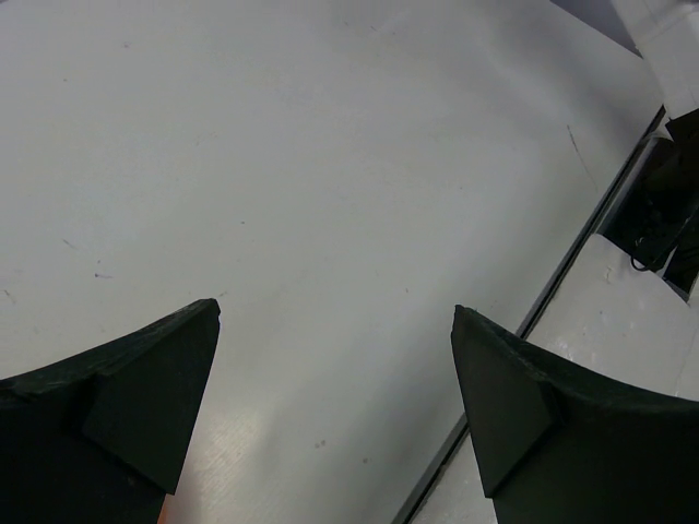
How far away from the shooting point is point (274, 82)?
0.513 metres

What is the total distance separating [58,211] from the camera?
40.9 centimetres

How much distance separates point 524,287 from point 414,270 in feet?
0.394

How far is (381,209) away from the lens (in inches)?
18.19

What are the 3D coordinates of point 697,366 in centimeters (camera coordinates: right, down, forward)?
(36.1, 10.4, 44.0)

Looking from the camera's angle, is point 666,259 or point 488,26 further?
point 488,26

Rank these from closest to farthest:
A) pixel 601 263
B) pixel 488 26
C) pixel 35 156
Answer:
pixel 35 156
pixel 601 263
pixel 488 26

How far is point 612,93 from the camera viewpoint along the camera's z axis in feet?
1.943

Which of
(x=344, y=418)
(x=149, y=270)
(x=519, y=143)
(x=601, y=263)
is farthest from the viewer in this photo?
(x=519, y=143)

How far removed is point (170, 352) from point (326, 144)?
0.408 m

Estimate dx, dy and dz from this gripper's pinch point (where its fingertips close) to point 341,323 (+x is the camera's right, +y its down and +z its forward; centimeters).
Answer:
(-0.2, 3.8, 25.6)

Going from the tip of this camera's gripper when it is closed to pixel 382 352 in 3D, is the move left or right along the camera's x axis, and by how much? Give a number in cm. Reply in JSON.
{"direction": "right", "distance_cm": 3.7}

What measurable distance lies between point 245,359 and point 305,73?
353 millimetres

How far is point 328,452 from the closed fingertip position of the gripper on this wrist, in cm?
25.2

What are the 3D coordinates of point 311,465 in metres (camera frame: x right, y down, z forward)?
(-0.031, 0.165, 0.353)

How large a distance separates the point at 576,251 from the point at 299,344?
33.5 cm

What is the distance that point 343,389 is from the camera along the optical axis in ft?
1.253

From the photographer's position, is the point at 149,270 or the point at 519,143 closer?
the point at 149,270

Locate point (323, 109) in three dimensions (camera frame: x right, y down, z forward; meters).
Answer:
(-0.030, -0.185, 0.506)

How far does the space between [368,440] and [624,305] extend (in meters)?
0.309

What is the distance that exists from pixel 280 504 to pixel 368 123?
1.323 feet

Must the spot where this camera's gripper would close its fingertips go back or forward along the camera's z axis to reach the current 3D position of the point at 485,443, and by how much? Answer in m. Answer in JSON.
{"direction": "back", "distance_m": 0.038}

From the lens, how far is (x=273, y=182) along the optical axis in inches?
17.95

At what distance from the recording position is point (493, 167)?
20.00 inches

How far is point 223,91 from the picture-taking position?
0.496 m

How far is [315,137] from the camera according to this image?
19.23 inches
